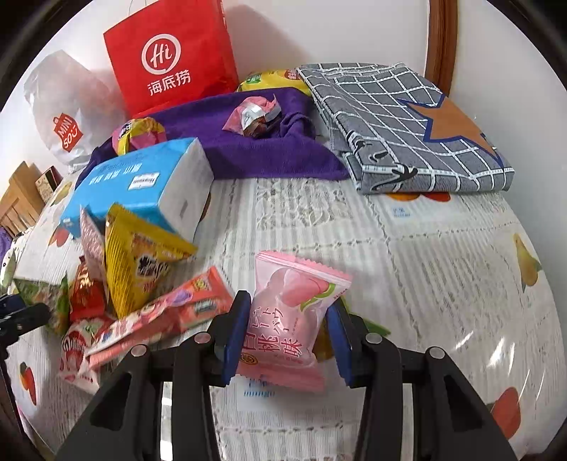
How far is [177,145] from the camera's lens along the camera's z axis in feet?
0.503

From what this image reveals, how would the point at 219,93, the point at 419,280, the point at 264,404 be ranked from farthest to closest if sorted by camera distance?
the point at 219,93 → the point at 419,280 → the point at 264,404

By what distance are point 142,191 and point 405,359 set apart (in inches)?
6.85

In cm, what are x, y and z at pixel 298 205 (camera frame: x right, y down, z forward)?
(0.9, -2.9, 18.1)

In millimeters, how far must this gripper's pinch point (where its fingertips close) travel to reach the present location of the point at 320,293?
34

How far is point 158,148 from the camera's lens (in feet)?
0.503

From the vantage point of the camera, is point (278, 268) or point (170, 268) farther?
point (170, 268)

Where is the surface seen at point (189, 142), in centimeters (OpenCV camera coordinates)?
(-8.3, -8.3, 15.7)

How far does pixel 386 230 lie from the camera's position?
0.524 ft

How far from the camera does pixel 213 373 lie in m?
0.060

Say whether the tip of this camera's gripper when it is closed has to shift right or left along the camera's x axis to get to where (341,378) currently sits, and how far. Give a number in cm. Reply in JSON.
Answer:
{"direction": "right", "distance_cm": 2.9}

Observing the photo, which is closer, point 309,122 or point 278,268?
point 278,268

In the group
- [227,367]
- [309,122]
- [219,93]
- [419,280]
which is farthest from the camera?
[219,93]

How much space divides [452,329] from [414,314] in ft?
0.111

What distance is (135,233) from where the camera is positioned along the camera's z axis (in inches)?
4.34

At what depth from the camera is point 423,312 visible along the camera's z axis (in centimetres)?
11.9

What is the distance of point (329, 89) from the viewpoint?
0.727 feet

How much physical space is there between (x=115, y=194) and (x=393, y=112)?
34.2 cm

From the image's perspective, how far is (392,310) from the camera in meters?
0.123

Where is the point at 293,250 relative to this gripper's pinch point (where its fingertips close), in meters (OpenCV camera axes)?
(0.003, -0.030, 0.025)

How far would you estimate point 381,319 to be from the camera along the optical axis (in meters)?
0.121

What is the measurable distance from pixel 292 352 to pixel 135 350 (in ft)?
0.223

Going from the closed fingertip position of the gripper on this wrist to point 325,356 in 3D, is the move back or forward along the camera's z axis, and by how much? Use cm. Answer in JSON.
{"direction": "back", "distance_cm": 2.0}

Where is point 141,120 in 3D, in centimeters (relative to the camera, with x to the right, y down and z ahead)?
(-21.6, -17.7, 23.1)

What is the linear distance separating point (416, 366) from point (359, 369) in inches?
0.90

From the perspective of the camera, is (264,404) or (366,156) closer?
(264,404)

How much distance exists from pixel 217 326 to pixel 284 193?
0.448ft
